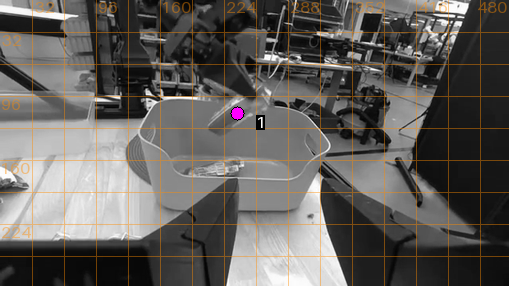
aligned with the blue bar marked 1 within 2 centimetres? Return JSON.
{"value": false}
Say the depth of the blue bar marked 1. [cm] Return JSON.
{"value_cm": 34.6}
